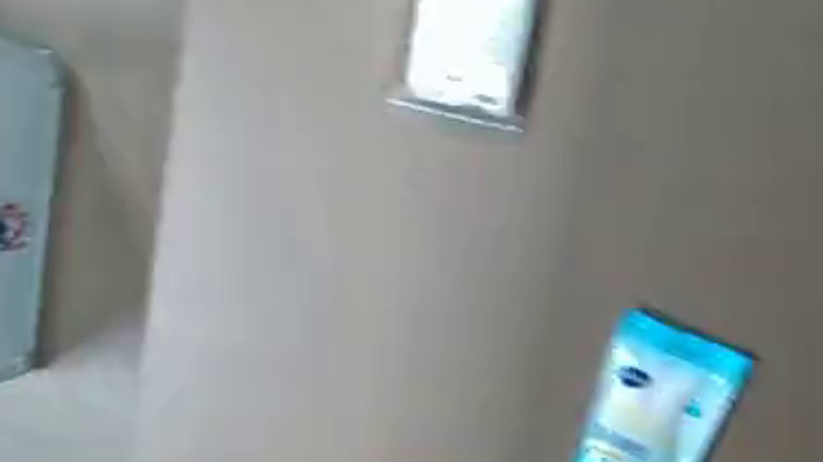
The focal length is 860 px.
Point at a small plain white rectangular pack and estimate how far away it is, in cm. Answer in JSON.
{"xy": [472, 31], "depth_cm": 57.0}
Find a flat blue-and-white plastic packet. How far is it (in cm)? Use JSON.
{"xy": [648, 443], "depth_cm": 61.4}
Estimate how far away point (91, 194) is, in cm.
64.5
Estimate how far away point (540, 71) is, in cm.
58.9
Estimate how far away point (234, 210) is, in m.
0.63
